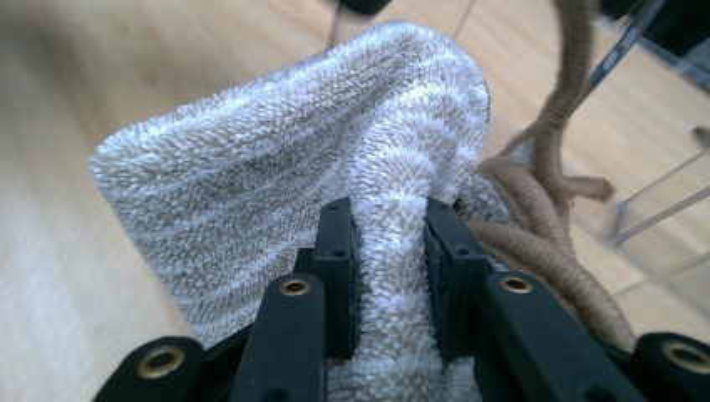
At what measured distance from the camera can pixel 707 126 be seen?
0.332m

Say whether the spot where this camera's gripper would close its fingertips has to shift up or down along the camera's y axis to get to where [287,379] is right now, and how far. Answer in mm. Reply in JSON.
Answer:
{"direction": "down", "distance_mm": 17}

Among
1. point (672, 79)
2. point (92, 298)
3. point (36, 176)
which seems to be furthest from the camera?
point (672, 79)

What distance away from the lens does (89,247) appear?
0.150m

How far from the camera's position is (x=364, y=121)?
100 millimetres

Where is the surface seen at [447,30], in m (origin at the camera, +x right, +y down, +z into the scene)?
(0.082, -0.148, 0.316)

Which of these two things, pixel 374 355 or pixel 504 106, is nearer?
pixel 374 355

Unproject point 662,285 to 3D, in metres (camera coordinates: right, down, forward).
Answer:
(0.181, 0.050, 0.212)

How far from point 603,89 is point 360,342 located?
14.15 inches

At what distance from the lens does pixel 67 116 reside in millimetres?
182

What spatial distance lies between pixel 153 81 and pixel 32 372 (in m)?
0.153

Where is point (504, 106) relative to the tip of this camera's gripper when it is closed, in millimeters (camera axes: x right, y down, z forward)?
(105, -78, 162)

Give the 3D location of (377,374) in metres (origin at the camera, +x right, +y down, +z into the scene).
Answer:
(0.005, 0.034, 0.071)

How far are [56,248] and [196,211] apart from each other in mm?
98

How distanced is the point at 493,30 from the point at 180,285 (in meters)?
0.347

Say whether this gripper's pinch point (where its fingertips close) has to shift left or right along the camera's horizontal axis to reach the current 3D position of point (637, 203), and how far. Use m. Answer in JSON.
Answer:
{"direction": "right", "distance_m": 0.186}

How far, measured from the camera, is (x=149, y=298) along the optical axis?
0.474 feet

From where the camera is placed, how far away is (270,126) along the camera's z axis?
3.58 inches

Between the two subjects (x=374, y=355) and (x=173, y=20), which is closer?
(x=374, y=355)

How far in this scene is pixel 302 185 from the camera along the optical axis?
0.106 meters

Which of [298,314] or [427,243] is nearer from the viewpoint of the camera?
[298,314]

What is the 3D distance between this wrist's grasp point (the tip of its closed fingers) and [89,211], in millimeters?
133

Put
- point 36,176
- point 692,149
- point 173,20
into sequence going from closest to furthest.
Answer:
point 36,176
point 173,20
point 692,149

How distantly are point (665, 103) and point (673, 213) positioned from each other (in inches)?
5.94

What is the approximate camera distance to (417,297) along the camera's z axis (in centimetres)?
7.9

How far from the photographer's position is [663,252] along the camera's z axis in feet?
0.750

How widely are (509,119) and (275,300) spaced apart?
0.825 ft
